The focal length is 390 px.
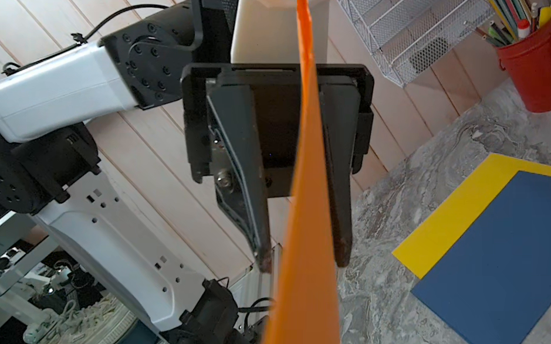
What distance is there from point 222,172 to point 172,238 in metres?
0.695

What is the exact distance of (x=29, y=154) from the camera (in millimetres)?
438

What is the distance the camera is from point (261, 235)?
0.162 metres

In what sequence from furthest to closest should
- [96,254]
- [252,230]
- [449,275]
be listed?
[96,254] → [449,275] → [252,230]

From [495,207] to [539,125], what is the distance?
155 millimetres

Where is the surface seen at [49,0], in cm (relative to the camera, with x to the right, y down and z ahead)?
(-38.7, -28.4, 75.3)

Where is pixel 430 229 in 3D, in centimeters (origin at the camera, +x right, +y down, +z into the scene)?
(21.9, 7.6, 53.1)

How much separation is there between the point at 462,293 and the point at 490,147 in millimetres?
258

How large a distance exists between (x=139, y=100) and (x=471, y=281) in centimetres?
37.6

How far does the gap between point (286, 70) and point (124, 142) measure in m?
0.691

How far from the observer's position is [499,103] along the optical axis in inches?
25.01

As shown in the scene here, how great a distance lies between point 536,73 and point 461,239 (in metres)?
0.254

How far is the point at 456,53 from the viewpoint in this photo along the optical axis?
690mm

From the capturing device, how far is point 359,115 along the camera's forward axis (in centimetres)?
21.0

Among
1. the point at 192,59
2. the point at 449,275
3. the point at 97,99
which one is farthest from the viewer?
the point at 449,275

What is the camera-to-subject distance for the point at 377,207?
0.688 metres

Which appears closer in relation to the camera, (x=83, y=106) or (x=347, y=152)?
(x=347, y=152)

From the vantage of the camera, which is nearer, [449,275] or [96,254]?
[449,275]

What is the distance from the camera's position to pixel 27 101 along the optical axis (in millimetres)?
398

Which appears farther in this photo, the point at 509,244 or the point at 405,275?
the point at 405,275

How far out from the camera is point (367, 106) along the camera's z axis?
21.1 cm

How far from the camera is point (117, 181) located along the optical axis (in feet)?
2.785

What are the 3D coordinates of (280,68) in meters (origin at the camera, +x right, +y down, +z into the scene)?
(0.004, -0.048, 0.195)
